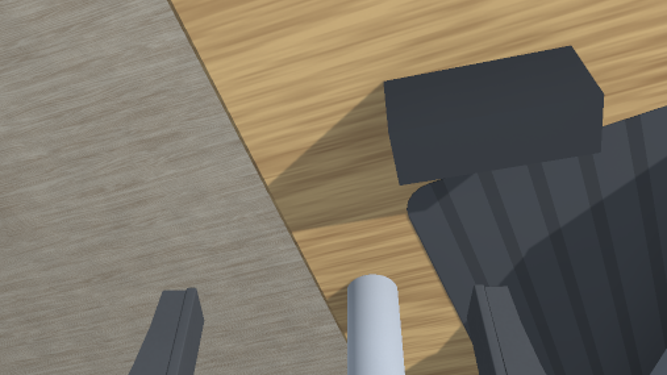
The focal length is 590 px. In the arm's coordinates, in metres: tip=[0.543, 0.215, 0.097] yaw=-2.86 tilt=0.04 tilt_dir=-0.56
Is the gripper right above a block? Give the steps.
Block: pixel (494, 116)
Where the gripper would land: (339, 120)
Offset right in the picture ≈ 0.041 m
Offset up in the picture ≈ 0.019 m
Picture right, in the arm's axes = (cos(yaw), sin(yaw)) = (cos(-2.86), sin(-2.86)) = (-0.961, -0.278)
Picture up, in the arm's axes = (-sin(yaw), cos(yaw)) = (0.278, -0.961)
Move = offset right × picture right + offset up × picture up = 0.041 × (-0.961, -0.278) + 0.019 × (0.278, -0.961) = (-0.034, -0.030) m
New position = tip + move = (0.543, 0.215) + (-0.034, -0.030) = (0.509, 0.185) m
Distance to move = √((-0.034)² + (-0.030)²) = 0.045 m
Lined up (within 0.02 m)? 0.045 ≥ 0.02, so no
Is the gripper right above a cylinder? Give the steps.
Cylinder: pixel (375, 349)
Where the gripper would land: (339, 120)
Offset right in the picture ≈ 0.013 m
Offset up in the picture ≈ -0.074 m
Picture right, in the arm's axes = (cos(yaw), sin(yaw)) = (cos(-2.86), sin(-2.86)) = (-0.961, -0.278)
Picture up, in the arm's axes = (-sin(yaw), cos(yaw)) = (0.278, -0.961)
Move = offset right × picture right + offset up × picture up = 0.013 × (-0.961, -0.278) + (-0.074) × (0.278, -0.961) = (-0.033, 0.067) m
New position = tip + move = (0.543, 0.215) + (-0.033, 0.067) = (0.510, 0.282) m
Distance to move = √((-0.033)² + 0.067²) = 0.075 m
Lined up (within 0.02 m)? 0.075 ≥ 0.02, so no
